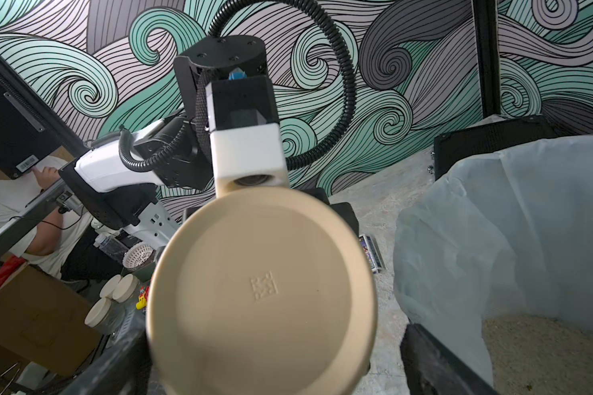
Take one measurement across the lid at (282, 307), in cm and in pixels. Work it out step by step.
Physical size ≈ 7.5 cm
Edge pixels: (147, 309), (376, 306)
Apparent size = √((376 − 147)² + (309 − 306)²) = 229 px
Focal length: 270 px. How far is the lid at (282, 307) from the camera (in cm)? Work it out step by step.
Depth = focal length × physical size / apparent size = 270 × 7.5 / 229 = 8.8 cm
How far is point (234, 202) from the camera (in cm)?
10.5
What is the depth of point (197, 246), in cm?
9.8
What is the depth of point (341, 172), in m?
0.844
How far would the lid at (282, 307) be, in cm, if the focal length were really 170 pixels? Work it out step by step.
Depth = focal length × physical size / apparent size = 170 × 7.5 / 229 = 5.6 cm
